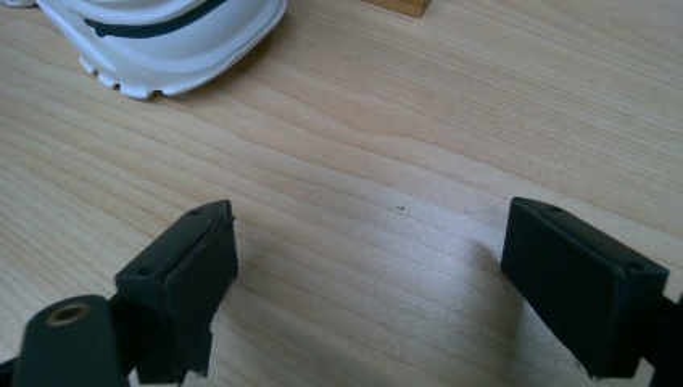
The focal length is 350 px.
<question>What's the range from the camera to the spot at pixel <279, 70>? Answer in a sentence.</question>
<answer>The depth is 0.141 metres.</answer>
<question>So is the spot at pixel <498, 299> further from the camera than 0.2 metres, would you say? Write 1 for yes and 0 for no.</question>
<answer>0</answer>
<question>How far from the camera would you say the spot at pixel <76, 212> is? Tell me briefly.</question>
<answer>Roughly 0.111 metres from the viewpoint.</answer>
